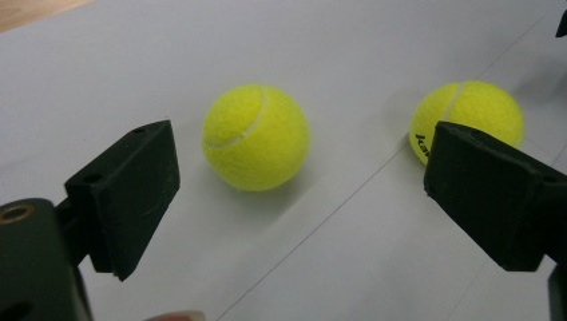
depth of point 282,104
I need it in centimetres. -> Around 16.3 cm
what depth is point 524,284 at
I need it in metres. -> Around 0.190 m
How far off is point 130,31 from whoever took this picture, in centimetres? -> Around 26.6 cm
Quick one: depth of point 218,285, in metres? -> Around 0.171 m
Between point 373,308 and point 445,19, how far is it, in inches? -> Around 12.5 in
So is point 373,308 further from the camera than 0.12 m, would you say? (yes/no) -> Yes
